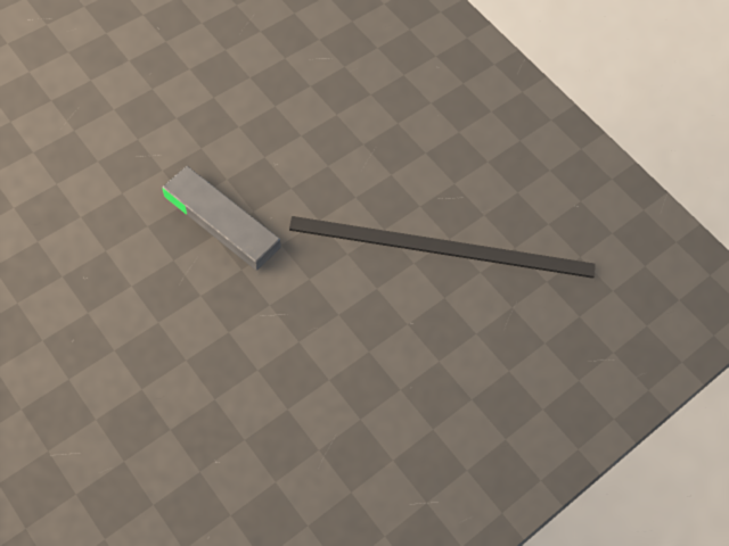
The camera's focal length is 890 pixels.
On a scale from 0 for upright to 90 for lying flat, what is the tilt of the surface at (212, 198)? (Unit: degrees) 90 degrees
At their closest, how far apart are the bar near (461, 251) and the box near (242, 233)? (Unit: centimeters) 1.5 cm
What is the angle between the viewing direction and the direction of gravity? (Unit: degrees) 27 degrees
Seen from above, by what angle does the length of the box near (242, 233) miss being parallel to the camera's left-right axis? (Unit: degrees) 40 degrees
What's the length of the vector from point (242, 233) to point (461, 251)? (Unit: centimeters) 15.4 cm
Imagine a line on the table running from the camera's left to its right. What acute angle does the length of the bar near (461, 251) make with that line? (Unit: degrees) 8 degrees
